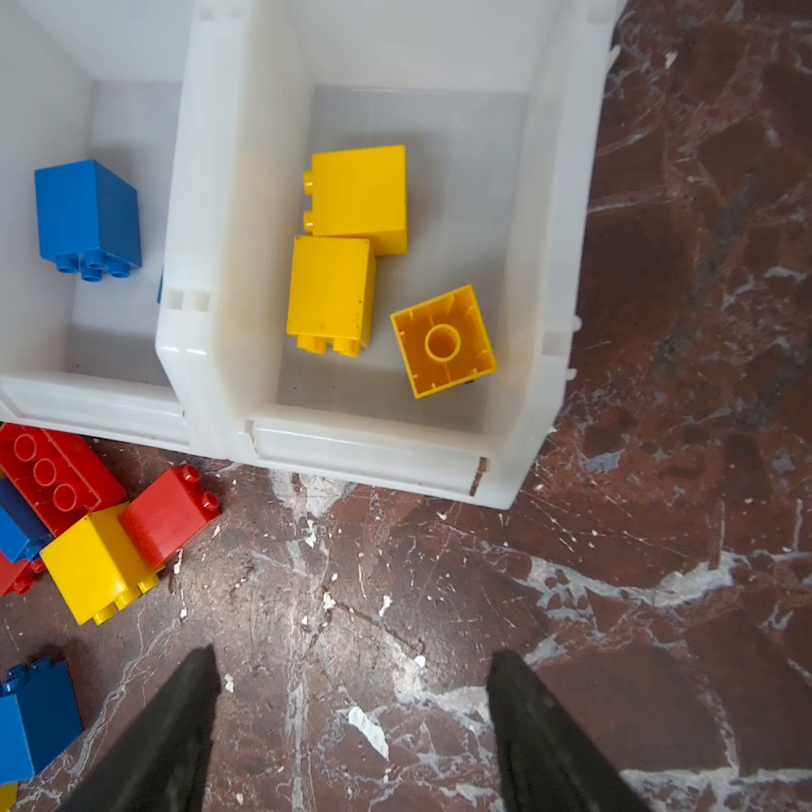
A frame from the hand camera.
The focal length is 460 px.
If this photo were printed on clear film and viewed from the back, would the red lego seen at (x=176, y=505) be on the right or left of the yellow brick seen at (x=356, y=181)?
right

If this photo were rotated 180 degrees, which side of the red lego seen at (x=176, y=505) would the yellow brick seen at (x=356, y=181) be on: left or right?
left

